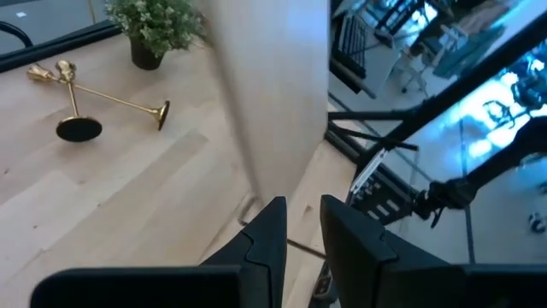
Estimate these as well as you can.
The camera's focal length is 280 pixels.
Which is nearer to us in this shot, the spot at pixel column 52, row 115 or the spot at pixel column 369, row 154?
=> the spot at pixel column 52, row 115
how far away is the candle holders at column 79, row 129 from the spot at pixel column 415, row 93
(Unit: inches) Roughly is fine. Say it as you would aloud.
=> one hundred fifty-three inches
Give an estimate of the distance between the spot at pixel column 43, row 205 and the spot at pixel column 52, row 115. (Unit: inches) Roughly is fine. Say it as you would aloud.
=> seven inches
